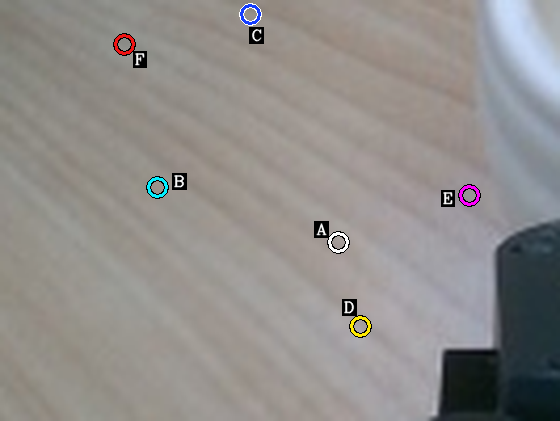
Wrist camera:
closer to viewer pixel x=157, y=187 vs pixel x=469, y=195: Pixel x=469, y=195
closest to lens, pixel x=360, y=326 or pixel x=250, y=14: Pixel x=360, y=326
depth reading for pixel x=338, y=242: 17.5 cm
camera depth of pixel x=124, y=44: 23.0 cm
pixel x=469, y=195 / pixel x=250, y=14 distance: 7.6 cm
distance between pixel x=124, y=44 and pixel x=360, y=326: 10.1 cm
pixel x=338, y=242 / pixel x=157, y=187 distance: 4.5 cm
